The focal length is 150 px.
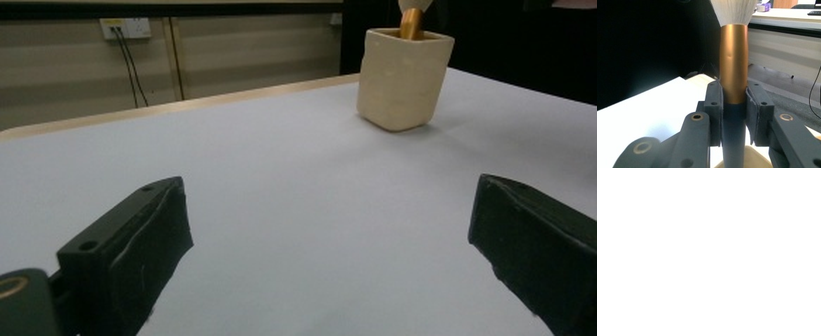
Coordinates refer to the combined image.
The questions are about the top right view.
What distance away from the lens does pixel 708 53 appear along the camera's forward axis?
1134 millimetres

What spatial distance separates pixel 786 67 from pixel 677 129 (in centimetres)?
128.4

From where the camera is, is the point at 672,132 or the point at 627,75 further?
the point at 627,75

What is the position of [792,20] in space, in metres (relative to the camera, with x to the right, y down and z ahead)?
(0.625, -0.474, 1.085)

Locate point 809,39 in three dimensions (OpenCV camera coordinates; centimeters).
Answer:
(76.9, -34.1, 110.3)

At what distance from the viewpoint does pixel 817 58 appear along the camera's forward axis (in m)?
1.115

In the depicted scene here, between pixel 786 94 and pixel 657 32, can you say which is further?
pixel 786 94

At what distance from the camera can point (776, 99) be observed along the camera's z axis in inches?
57.31

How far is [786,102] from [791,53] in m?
0.467

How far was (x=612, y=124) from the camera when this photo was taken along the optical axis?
40.1cm

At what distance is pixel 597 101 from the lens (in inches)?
28.58

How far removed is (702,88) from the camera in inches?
20.95

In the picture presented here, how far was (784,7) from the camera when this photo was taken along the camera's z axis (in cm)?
179.7

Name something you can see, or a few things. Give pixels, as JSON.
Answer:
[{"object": "brush", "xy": [733, 66]}]

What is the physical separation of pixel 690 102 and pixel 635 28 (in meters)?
0.535

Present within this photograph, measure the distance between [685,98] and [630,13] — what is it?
0.536 metres

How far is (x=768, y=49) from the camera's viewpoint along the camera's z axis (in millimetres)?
1407
